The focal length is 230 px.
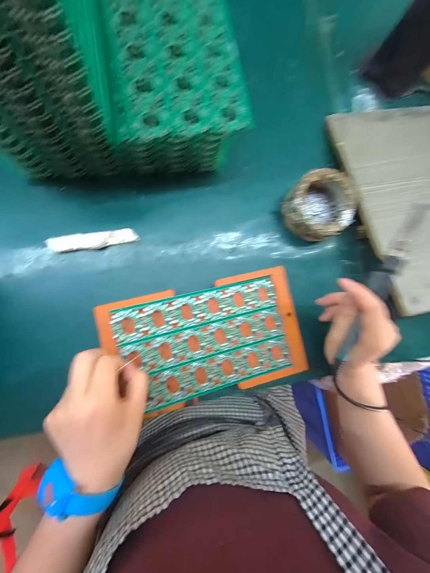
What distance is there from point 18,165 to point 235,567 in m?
0.421

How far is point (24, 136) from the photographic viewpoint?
21.1 cm

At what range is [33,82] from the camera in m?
0.164

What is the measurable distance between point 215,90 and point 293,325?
0.278 metres

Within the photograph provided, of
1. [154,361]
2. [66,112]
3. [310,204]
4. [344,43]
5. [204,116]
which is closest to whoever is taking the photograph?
[66,112]

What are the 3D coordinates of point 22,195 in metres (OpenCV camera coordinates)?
(-0.250, -0.119, 0.297)

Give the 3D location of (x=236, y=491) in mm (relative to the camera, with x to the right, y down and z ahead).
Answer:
(18, 173, 193)

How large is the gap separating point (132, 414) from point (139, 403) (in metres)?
0.011

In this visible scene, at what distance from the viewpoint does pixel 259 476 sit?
21.3cm

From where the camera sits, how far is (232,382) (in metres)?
0.282

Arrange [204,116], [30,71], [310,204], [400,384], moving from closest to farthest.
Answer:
[30,71]
[204,116]
[310,204]
[400,384]

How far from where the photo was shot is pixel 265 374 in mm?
294

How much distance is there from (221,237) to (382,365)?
736 mm

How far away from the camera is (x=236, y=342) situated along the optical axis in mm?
288

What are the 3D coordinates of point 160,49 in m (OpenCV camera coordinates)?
(-0.053, -0.231, 0.222)

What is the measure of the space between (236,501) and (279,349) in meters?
0.160

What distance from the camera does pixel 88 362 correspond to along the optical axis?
8.32 inches

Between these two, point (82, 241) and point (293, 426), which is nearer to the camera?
point (82, 241)

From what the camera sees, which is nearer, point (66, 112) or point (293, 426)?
point (66, 112)

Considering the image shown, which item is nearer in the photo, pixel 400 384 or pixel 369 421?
pixel 369 421

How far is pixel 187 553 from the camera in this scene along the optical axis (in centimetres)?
16.6

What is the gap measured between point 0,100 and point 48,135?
4.0 cm

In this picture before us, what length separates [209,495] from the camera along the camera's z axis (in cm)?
18.7
